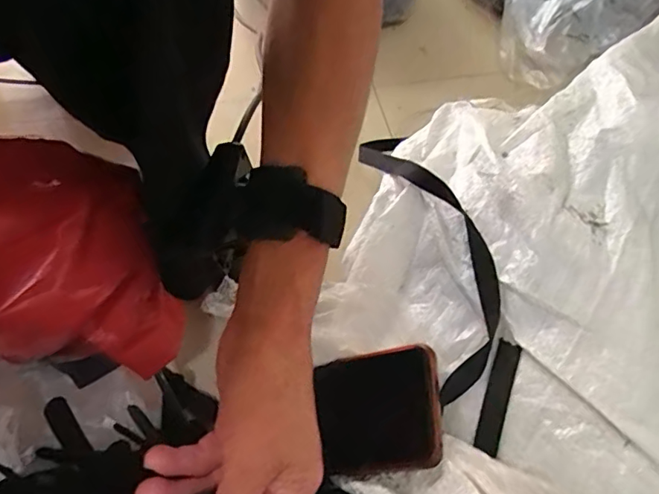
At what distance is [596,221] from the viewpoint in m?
0.363

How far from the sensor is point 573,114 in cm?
41.8

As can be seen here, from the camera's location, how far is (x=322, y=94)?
0.253 m

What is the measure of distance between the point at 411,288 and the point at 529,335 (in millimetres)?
93

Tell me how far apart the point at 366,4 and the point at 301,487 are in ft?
0.744

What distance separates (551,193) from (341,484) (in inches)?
9.39

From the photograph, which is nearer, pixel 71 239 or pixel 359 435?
pixel 71 239

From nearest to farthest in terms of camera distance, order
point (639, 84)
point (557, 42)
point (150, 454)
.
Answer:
1. point (150, 454)
2. point (639, 84)
3. point (557, 42)

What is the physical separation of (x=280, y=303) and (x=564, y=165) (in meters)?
0.259

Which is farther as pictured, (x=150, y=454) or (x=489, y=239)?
(x=489, y=239)

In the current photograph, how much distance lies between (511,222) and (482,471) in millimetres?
162

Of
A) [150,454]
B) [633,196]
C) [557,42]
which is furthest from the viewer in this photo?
[557,42]

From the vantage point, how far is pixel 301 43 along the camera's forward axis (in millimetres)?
252

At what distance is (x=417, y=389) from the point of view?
0.339 metres

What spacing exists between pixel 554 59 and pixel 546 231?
0.375m

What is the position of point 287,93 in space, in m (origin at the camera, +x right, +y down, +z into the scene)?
(-0.020, -0.074, 0.258)

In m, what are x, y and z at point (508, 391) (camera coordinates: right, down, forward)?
(0.109, 0.088, 0.327)

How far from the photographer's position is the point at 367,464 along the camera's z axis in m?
0.336

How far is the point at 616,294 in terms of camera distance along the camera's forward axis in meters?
0.329

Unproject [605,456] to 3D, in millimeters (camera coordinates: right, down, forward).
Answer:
(147, 111, 287)

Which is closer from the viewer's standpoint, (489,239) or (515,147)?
(489,239)

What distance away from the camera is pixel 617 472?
281 mm

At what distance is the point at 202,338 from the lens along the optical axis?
48.3cm
